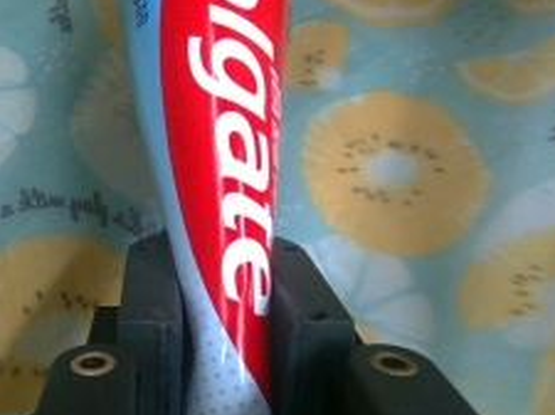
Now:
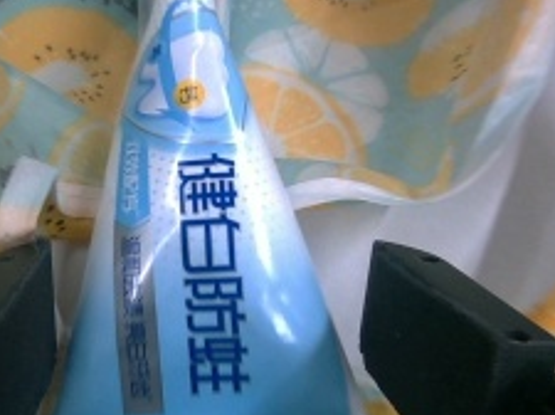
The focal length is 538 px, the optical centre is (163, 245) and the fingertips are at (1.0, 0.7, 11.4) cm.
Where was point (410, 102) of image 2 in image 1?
[463, 334]
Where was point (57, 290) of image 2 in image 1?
out of view
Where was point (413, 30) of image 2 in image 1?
[465, 228]
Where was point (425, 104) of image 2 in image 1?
[481, 341]
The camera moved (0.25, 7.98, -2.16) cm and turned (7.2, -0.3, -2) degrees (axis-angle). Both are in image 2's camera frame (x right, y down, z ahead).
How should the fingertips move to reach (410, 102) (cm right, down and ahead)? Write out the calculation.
In image 1: (463, 334)
Lens distortion: small
With the camera's turn undone = (463, 334) rotated by (-7.2, 0.3, 2) degrees = (471, 417)
Shift in y = 417 - 102 = 315 px
Pixels from centre = 417 - 245 = 172 px
Depth = (focal length · move down - pixels from centre · move ahead) / shift = (538 · 7.98 - 172 · (-2.16)) / 315 = (4293.24 - (-371.52)) / 315 = 4664.76 / 315 = 14.8 cm
Right of the camera = (x - centre x) · depth / focal length = (410 - 163) · 14.8 / 538 = 6.8 cm
Down from the camera = (y - centre y) · depth / focal length = (102 - 245) · 14.8 / 538 = -3.9 cm
Offset = (right, down, depth) - fingertips = (6.8, -3.9, 14.8) - (1.0, 0.7, 11.4) = (5.8, -4.6, 3.4) cm
Would closing now pinch that exact spot? no
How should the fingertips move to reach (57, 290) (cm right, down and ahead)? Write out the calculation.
In image 1: out of view, so can't triangulate
Depth ≈ 10.6 cm
Right of the camera = (x - centre x) · depth / focal length = (57 - 163) · 10.6 / 538 = -2.1 cm
Down from the camera = (y - centre y) · depth / focal length = (290 - 245) · 10.6 / 538 = 0.9 cm
Offset = (right, down, depth) - fingertips = (-2.1, 0.9, 10.6) - (1.0, 0.7, 11.4) = (-3.1, 0.2, -0.8) cm
Would closing now pinch that exact spot? maybe
